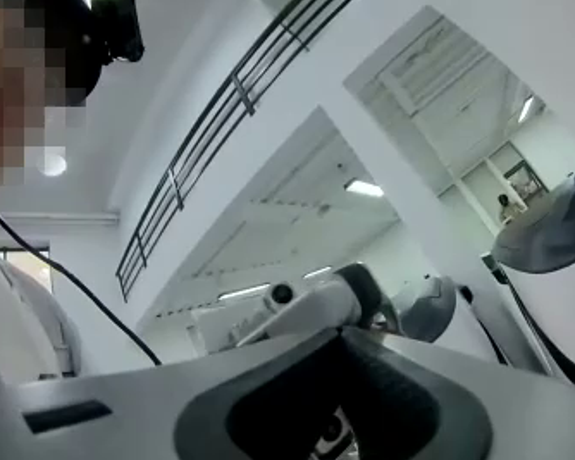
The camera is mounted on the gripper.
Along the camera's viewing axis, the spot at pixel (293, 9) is 78.6 inches out.
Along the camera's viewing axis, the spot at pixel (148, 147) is 153.5 inches out.
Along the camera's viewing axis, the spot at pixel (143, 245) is 147.4 inches out.
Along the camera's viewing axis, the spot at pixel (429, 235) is 47.6 inches out.
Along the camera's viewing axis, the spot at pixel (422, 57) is 69.9 inches out.
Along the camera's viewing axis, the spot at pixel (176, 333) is 167.5 inches out.
